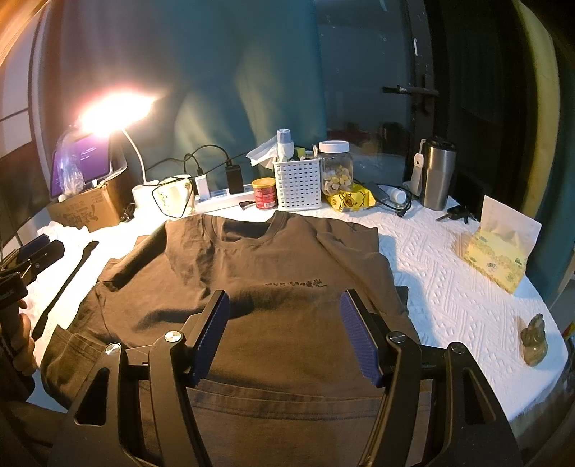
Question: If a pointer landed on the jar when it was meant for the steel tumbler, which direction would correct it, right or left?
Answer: right

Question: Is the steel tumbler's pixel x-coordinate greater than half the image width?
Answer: yes

